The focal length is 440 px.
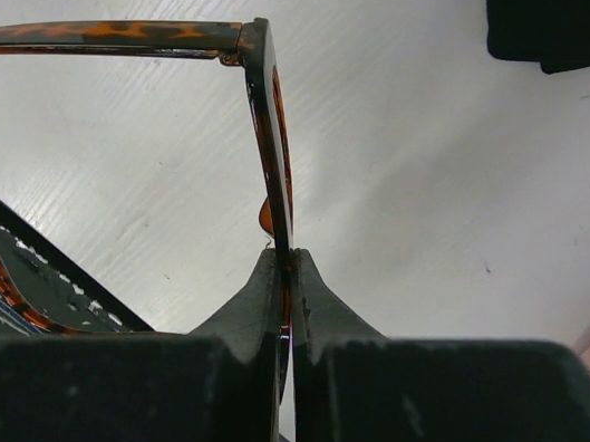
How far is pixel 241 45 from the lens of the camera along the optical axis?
0.093m

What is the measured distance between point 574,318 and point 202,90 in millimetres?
263

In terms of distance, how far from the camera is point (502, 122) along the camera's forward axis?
22.7cm

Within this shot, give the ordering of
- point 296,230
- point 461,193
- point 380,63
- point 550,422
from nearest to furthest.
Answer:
point 550,422
point 380,63
point 461,193
point 296,230

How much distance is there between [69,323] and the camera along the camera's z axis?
1.063ft

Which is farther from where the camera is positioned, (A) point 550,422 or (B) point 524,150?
(B) point 524,150

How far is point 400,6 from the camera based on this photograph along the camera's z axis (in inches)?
8.27

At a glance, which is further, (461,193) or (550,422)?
(461,193)

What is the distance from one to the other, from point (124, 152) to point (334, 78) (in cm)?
13.3

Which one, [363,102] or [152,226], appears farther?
[152,226]

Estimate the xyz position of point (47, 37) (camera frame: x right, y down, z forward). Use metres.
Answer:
(-0.055, -0.041, 0.095)

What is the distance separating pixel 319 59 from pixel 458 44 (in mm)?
70

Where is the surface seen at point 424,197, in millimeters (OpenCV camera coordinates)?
(74, -14, 250)

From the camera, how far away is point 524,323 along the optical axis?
0.904 feet

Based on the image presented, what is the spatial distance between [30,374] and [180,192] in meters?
0.243

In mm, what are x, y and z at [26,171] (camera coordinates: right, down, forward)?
(-174, -32, 277)

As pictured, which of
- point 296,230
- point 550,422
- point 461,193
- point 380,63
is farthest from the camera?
point 296,230

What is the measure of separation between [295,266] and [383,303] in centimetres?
17.4

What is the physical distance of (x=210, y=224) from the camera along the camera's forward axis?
27.6 centimetres

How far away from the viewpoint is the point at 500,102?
22.3 centimetres

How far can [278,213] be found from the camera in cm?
10.8

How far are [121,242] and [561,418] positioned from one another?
0.959 ft

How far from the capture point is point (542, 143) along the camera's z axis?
8.99 inches
